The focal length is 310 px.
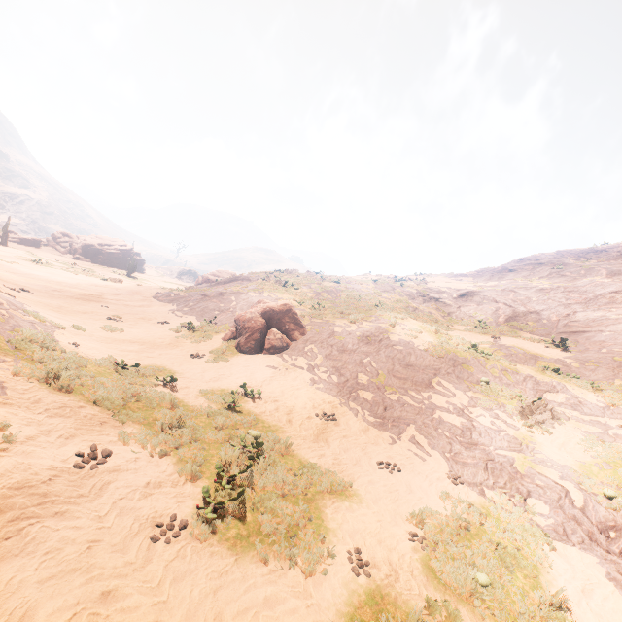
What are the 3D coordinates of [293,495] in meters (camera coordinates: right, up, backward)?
(-0.36, -3.85, -6.50)

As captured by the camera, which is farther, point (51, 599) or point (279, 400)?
point (279, 400)

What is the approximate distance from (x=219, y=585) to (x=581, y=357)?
17508 mm

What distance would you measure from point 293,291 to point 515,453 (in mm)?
18061

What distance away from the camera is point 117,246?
56156 mm

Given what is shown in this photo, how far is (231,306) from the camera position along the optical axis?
21219 millimetres

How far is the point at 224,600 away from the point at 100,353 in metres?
9.81

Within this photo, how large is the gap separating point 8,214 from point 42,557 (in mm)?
94668

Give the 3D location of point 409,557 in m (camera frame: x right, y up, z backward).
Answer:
(1.80, -4.51, -5.69)

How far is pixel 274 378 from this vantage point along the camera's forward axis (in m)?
12.9

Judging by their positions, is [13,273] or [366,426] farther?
[13,273]

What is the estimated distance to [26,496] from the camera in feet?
14.6

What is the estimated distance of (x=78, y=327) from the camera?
13086 millimetres

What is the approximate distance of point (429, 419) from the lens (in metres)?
10.5

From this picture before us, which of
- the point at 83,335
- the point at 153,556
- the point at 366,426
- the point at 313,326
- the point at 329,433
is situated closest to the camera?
the point at 153,556

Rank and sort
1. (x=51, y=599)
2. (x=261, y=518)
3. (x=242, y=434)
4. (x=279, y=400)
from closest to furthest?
(x=51, y=599) < (x=261, y=518) < (x=242, y=434) < (x=279, y=400)

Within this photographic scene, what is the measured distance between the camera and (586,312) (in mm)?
19438

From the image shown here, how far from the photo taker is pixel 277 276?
101 ft

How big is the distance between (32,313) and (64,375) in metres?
5.40

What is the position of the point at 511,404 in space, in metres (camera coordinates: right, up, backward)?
(7.13, -3.33, -11.05)

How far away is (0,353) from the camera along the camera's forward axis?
7062 millimetres

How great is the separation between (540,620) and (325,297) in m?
19.3
